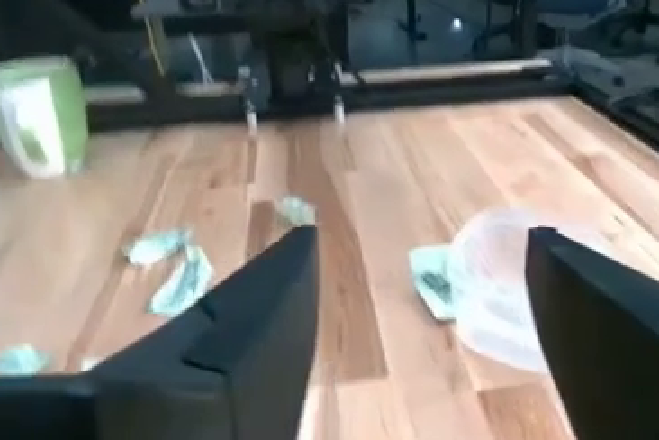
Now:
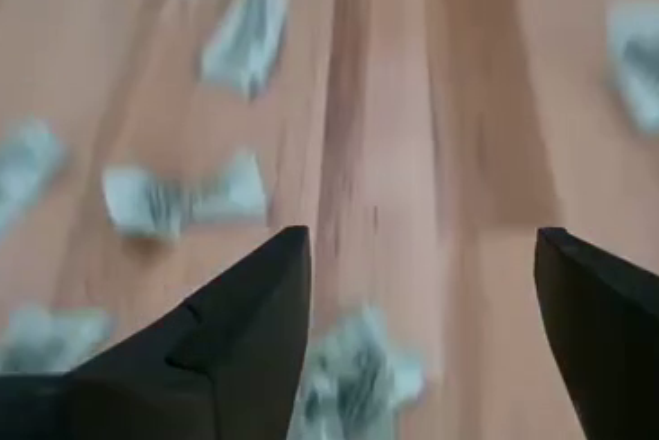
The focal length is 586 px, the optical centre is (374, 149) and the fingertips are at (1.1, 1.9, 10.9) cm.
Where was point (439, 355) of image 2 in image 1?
out of view
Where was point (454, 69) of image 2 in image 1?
[322, 300]
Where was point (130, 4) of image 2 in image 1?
[99, 274]
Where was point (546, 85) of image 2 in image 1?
[380, 304]
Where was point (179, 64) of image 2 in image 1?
[134, 306]
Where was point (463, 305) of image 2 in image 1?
[325, 421]
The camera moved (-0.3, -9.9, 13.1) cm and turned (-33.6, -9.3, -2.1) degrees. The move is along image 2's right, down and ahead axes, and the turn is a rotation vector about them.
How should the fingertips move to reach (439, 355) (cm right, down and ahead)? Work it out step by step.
Same point in image 1: out of view, so can't triangulate
Estimated depth ≈ 18.1 cm
Right of the camera = (x - centre x) * depth / focal length = (439 - 374) * 18.1 / 586 = 2.0 cm
Down from the camera = (y - centre y) * depth / focal length = (355 - 149) * 18.1 / 586 = 6.4 cm
From the fingertips = (right, down, depth) - fingertips = (2.0, 6.4, 18.1) - (1.1, 1.9, 10.9) = (0.9, 4.5, 7.2) cm
Is that point where the fingertips would close? no
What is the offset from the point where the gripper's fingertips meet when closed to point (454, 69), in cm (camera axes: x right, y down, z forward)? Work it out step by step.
Same point in image 1: (322, 300)
Lens distortion: small
Without the rotation = (322, 300) rotated by (33.6, 9.3, 2.1) degrees = (421, -55)
Disparity in y = -55 - 69 = -124 px
Pixels from centre = -55 - 149 = -204 px
Depth = (focal length * move down - pixels from centre * move ahead) / disparity = (586 * (-9.9) - (-204) * 13.1) / (-124) = (-5801.4 - (-2672.4)) / (-124) = -3129 / (-124) = 25.2 cm
Right of the camera = (x - centre x) * depth / focal length = (454 - 374) * 25.2 / 586 = 3.4 cm
Down from the camera = (y - centre y) * depth / focal length = (69 - 149) * 25.2 / 586 = -3.4 cm
From the fingertips = (right, down, depth) - fingertips = (3.4, -3.4, 25.2) - (1.1, 1.9, 10.9) = (2.3, -5.3, 14.3) cm
Is that point where the fingertips would close? no
